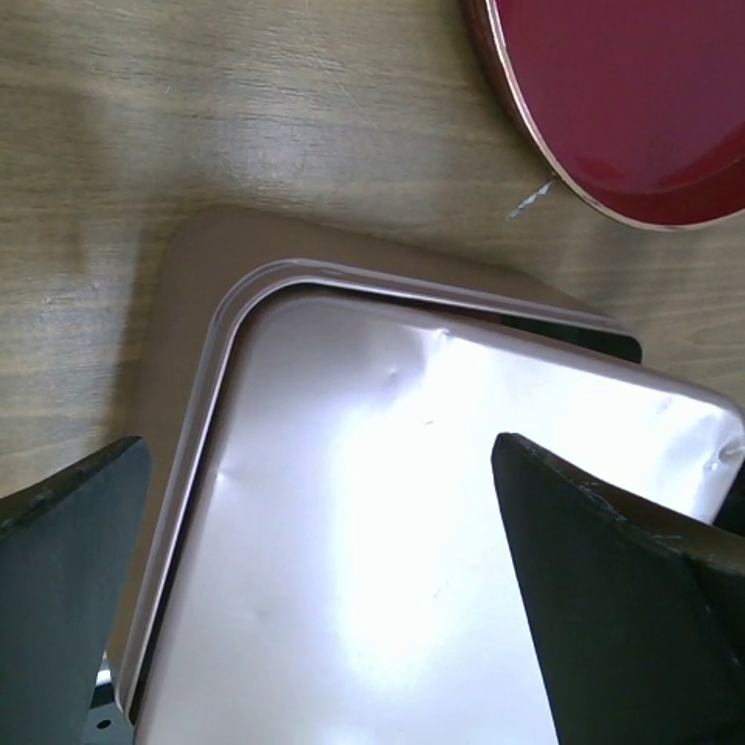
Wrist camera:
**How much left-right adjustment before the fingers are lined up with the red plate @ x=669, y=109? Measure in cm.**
15.3 centimeters to the right

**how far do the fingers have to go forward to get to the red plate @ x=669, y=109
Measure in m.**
0.171 meters

